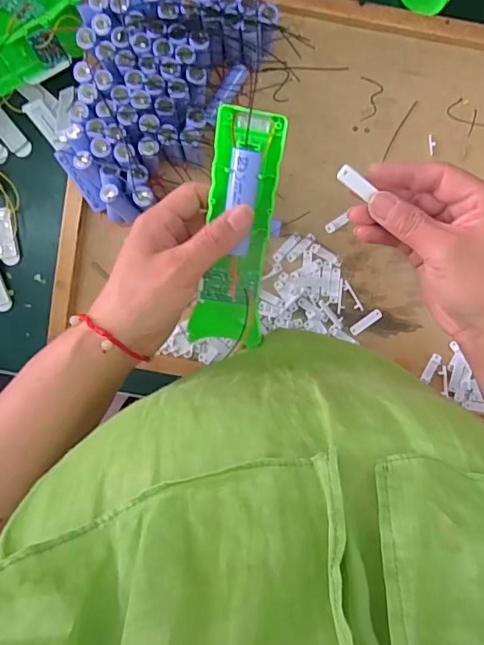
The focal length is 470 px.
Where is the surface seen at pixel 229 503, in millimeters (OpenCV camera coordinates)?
(-4, 75, 198)

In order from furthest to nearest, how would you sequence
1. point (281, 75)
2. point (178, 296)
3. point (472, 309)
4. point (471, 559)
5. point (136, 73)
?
point (281, 75) > point (136, 73) > point (178, 296) > point (472, 309) > point (471, 559)

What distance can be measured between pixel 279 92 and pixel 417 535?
1.467 ft

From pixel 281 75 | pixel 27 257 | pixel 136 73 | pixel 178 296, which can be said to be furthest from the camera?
pixel 27 257

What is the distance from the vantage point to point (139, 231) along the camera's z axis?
0.975 ft

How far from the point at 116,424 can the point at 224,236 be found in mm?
122

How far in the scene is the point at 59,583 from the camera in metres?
0.17

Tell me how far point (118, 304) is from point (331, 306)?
0.27m

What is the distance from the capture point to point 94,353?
281 millimetres

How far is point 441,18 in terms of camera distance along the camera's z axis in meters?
0.45

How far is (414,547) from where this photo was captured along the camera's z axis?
17.6 cm

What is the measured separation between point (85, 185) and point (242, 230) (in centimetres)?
26.1

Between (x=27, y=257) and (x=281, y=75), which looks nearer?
(x=281, y=75)

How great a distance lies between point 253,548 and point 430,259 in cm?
18.5

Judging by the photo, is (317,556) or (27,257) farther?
(27,257)

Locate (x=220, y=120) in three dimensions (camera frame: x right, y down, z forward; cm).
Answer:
(-1.2, -12.6, 29.1)

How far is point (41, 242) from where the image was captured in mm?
533

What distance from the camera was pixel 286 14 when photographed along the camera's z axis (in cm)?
46.7

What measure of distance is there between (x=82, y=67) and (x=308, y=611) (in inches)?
18.28

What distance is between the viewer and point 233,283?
0.32m

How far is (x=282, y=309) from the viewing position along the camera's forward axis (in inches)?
19.57

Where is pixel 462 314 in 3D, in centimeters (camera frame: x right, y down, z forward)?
(13.1, -0.5, 26.3)
